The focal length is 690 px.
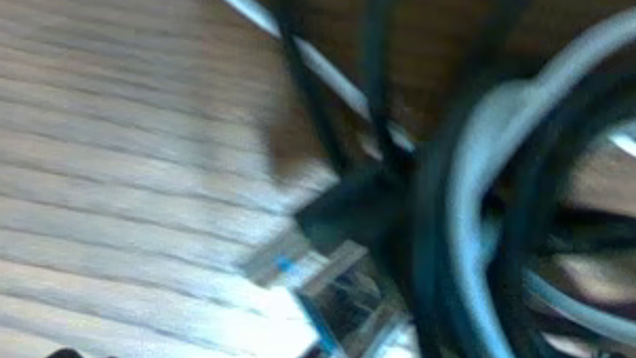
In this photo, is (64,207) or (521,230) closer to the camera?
(521,230)

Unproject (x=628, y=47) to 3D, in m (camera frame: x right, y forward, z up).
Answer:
(0.061, 0.132, 0.026)

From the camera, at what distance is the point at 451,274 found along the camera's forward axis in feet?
0.392

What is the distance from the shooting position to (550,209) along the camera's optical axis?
125 millimetres

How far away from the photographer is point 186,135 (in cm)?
14.2

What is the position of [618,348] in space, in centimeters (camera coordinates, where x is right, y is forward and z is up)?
(6.5, 14.8, -3.7)

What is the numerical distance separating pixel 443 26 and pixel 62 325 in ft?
0.344

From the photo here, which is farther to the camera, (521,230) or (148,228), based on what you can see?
(148,228)

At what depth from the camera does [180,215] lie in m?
0.147

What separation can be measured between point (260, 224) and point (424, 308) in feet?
0.134

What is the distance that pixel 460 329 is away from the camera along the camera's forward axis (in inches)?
4.77

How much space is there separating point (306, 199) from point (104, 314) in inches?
2.06

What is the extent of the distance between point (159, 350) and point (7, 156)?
0.174 ft

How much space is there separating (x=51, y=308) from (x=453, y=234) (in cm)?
9.1

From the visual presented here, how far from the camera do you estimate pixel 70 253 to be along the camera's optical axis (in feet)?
0.492

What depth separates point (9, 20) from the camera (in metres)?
0.138

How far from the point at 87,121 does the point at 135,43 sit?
0.019 meters

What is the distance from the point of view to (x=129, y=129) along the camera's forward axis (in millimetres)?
143

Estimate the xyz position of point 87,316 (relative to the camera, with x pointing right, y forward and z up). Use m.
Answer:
(-0.051, 0.154, -0.030)

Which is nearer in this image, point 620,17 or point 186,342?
point 620,17

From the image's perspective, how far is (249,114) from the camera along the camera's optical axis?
0.141 m
